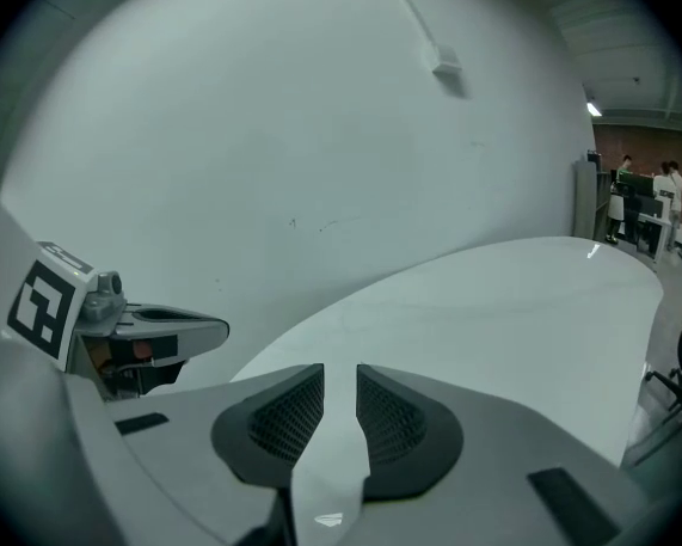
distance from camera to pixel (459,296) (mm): 342
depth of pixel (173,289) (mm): 396
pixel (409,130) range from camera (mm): 374
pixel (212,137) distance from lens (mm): 301
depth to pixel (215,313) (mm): 440
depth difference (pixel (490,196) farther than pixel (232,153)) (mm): 148
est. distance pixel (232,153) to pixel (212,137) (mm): 66
